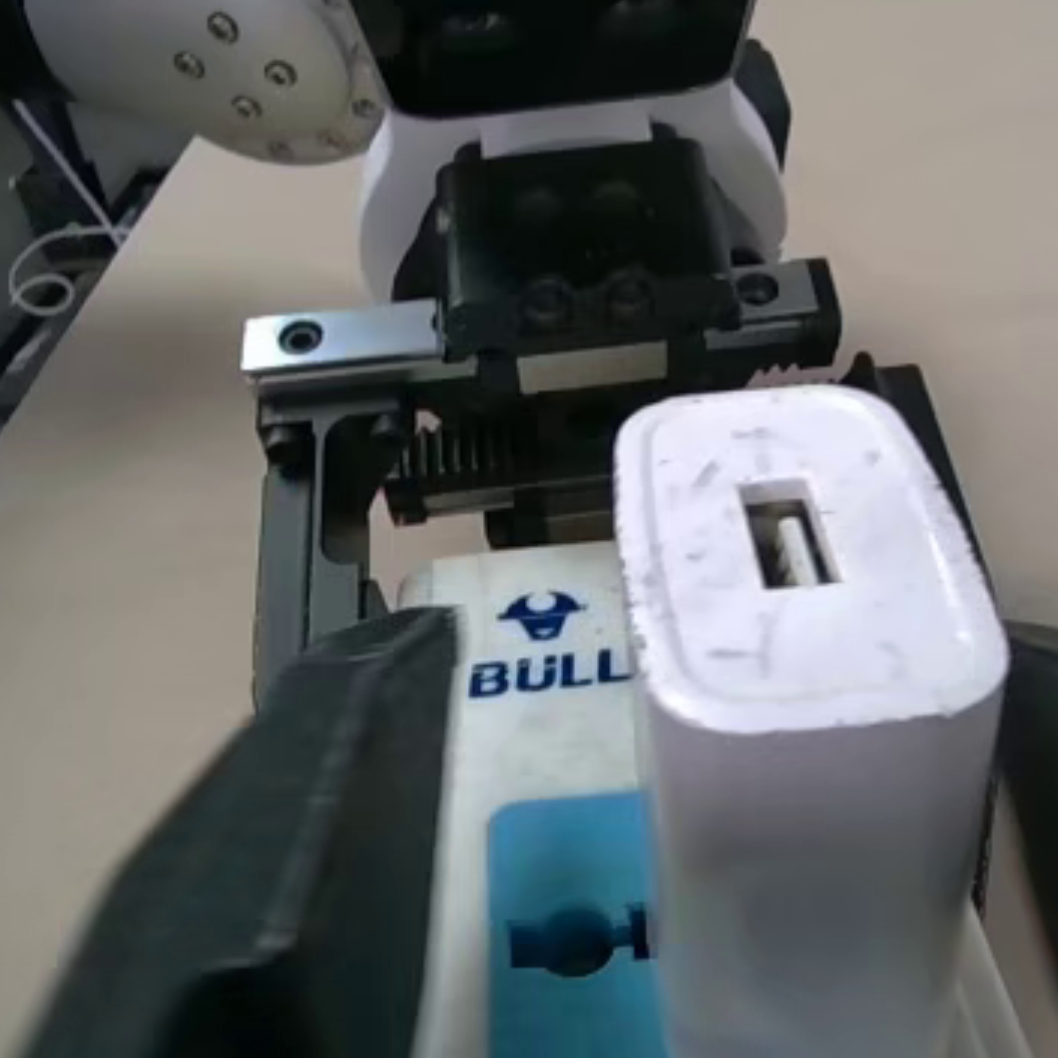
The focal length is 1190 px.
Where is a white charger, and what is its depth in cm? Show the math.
Location: (801, 716)
Edge pixels: (648, 771), (995, 737)
Size in pixels = √((995 − 648)² + (771 − 737)²) = 349 px
Real size ≈ 2.3 cm
Distance from the camera = focal length × real size ÷ size in pixels = 1190 × 2.3 ÷ 349 = 7.8 cm
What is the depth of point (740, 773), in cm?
7.7
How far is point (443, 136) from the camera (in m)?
0.152
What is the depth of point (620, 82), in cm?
14.1
